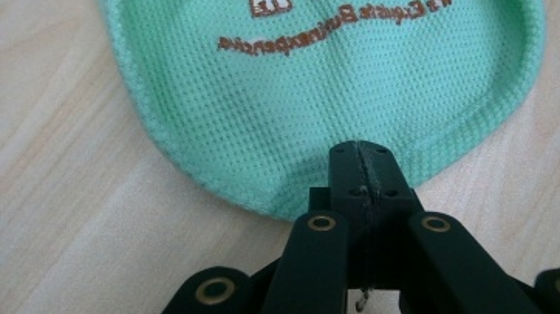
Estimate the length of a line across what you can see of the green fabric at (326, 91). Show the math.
Physical size ≈ 13.6 cm
Opposite edges: (130, 91), (528, 91)
Size in pixels = 528 − 130 = 398 px
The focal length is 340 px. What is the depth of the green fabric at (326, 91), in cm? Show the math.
Distance = focal length × physical size ÷ size in pixels = 340 × 13.6 ÷ 398 = 11.6 cm
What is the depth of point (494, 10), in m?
0.140
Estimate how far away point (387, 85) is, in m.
0.113
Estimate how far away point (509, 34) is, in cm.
13.7
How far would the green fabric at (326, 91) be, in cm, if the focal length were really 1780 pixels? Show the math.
Distance = focal length × physical size ÷ size in pixels = 1780 × 13.6 ÷ 398 = 60.8 cm
